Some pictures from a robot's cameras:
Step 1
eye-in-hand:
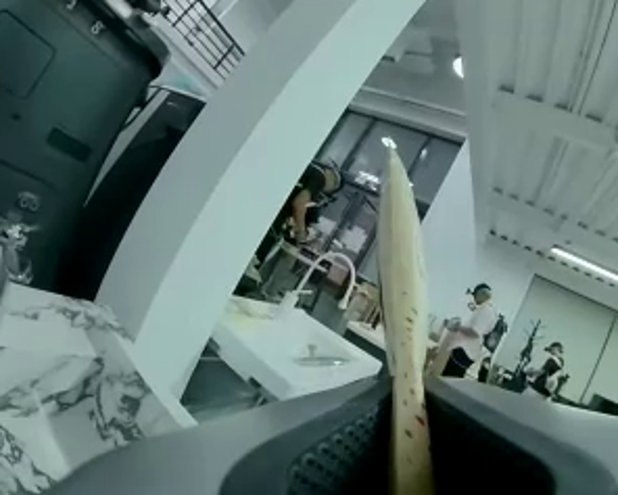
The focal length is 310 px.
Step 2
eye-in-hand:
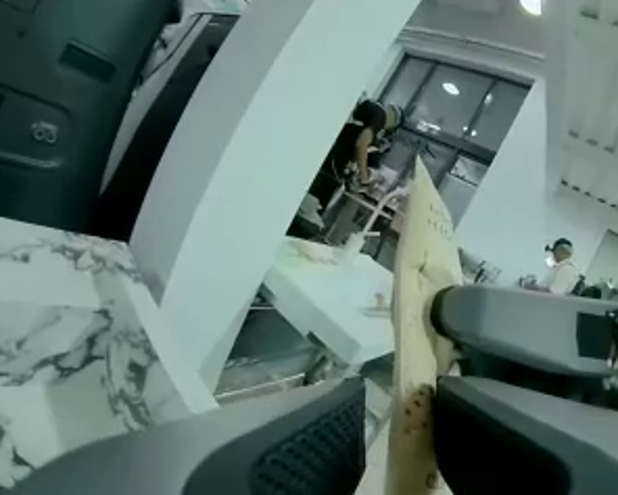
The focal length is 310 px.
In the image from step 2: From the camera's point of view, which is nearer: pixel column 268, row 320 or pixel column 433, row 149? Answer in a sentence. In the depth comparison of pixel column 268, row 320 and pixel column 433, row 149, the closer one is pixel column 268, row 320.
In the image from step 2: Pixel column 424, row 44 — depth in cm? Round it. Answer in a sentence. The z-distance from the camera to pixel column 424, row 44 is 577cm.
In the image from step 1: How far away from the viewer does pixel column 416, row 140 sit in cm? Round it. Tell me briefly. From the lens, pixel column 416, row 140 is about 607cm away.
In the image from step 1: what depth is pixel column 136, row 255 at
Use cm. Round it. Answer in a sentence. Looking through the camera, pixel column 136, row 255 is about 76cm away.
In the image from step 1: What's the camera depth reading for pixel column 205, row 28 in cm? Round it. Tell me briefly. The depth of pixel column 205, row 28 is 528cm.
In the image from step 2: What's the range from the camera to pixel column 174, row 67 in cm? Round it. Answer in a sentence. Pixel column 174, row 67 has a depth from the camera of 100cm.
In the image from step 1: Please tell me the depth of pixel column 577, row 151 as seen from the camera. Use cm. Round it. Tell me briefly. The scene depth at pixel column 577, row 151 is 203cm.
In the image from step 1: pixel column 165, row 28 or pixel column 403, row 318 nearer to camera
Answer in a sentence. Between pixel column 165, row 28 and pixel column 403, row 318, the one closer to the camera is pixel column 403, row 318.
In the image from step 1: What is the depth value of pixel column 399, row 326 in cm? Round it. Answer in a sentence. Along the camera's viewing axis, pixel column 399, row 326 is 10cm out.
